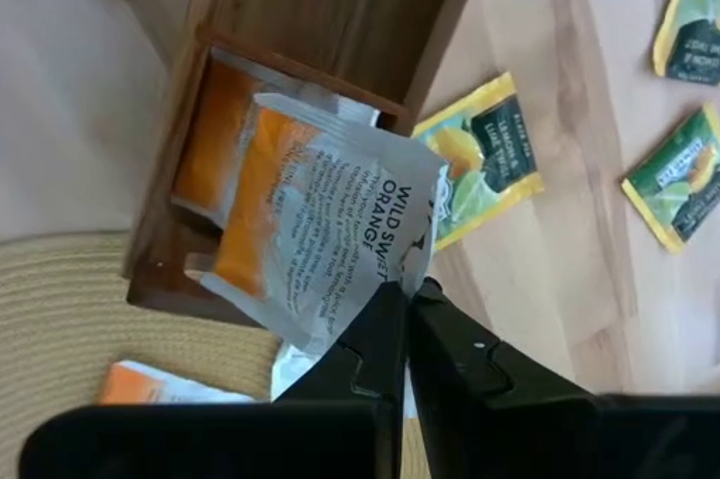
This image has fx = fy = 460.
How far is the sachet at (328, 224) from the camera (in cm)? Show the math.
True size ≈ 6.2 cm
Opposite edges: (293, 344), (358, 123)
Apparent size = √((358 - 293)² + (344 - 123)²) = 230 px
Distance from the camera = focal length · true size / apparent size = 460 · 6.2 / 230 = 12.4 cm
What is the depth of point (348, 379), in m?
0.063
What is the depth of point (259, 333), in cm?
22.8
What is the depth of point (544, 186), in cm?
24.6
